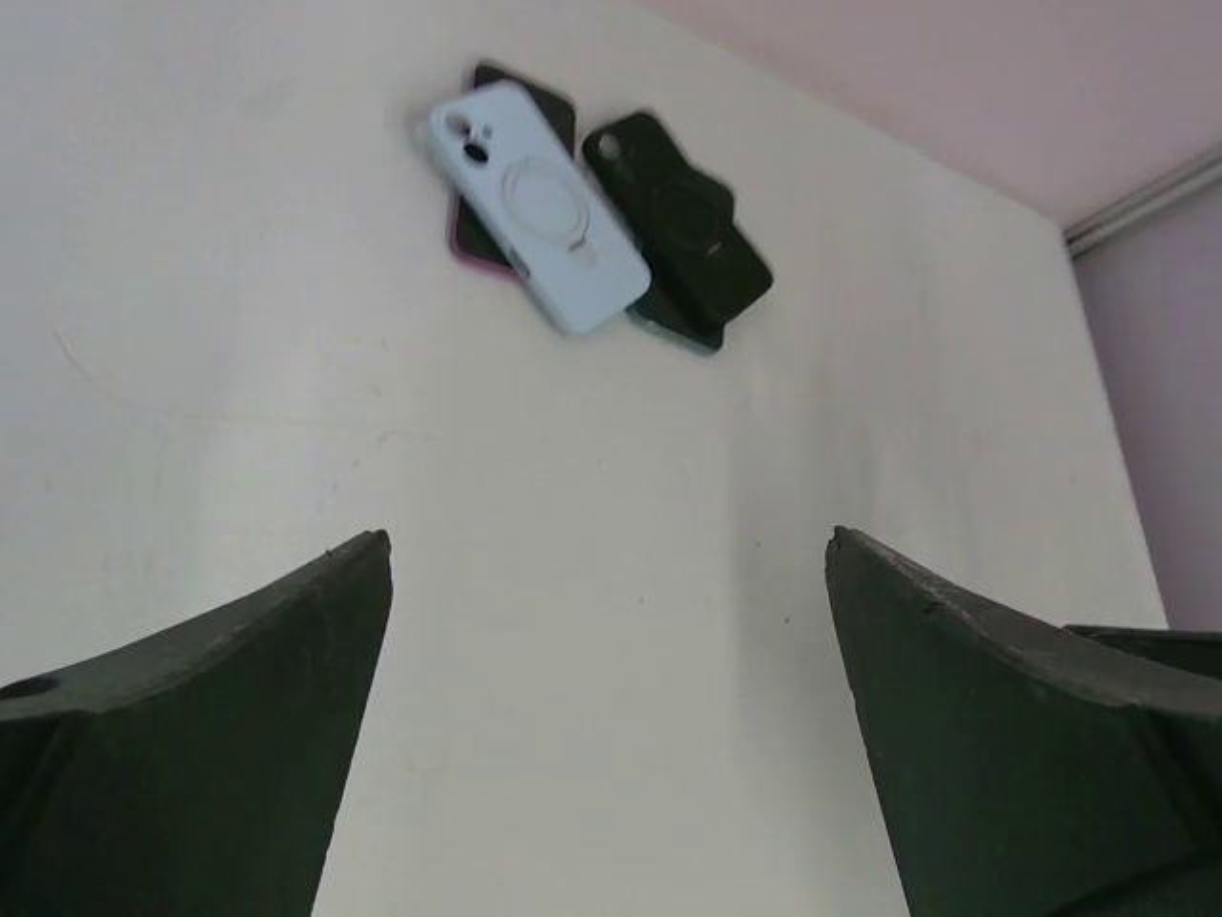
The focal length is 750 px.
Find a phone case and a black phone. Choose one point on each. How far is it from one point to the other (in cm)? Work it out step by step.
Phone case: pixel (701, 258), depth ≈ 48.6 cm
Black phone: pixel (655, 310), depth ≈ 46.9 cm
Difference across the image ≈ 4.8 cm
Depth difference = 48.6 - 46.9 = 1.7 cm
Total distance = √(difference across the image² + depth difference²) = √(4.8² + 1.7²) = 5.1 cm
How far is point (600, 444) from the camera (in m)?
0.427
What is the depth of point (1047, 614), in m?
0.589
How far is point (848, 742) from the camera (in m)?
0.447
